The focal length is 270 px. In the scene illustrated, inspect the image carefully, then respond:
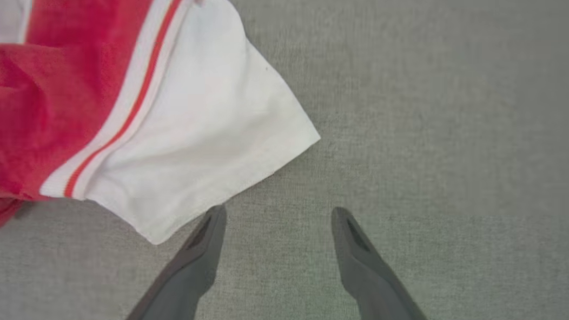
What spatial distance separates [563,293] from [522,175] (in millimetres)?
81

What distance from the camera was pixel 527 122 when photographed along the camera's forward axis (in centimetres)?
19.3

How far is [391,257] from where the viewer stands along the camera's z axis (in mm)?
169

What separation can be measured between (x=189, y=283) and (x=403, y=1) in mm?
236

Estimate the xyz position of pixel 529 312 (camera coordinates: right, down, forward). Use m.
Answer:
(0.157, 0.097, 0.160)

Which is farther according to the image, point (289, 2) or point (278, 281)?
point (289, 2)

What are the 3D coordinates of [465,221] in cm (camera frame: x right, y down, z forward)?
(11.9, 4.1, 17.5)

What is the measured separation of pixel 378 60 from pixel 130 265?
221 millimetres

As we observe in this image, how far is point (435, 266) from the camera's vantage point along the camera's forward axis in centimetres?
16.8

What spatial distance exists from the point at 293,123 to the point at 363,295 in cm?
11.2

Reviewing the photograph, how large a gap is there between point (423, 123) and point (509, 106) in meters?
0.066

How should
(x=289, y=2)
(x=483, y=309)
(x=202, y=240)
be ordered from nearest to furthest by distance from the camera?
1. (x=202, y=240)
2. (x=483, y=309)
3. (x=289, y=2)

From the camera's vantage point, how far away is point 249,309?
161 mm

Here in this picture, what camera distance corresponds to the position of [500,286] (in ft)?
0.539

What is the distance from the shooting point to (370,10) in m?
0.208

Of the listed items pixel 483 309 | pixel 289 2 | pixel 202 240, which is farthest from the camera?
pixel 289 2

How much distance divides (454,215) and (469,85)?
0.306 feet

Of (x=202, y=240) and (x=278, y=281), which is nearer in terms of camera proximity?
(x=202, y=240)

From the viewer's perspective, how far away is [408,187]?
17.9cm

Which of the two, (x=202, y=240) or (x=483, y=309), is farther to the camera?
(x=483, y=309)

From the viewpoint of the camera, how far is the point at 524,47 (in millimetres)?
207

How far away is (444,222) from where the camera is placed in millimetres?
175

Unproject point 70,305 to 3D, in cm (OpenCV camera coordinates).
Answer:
(-14.5, 9.8, 16.2)
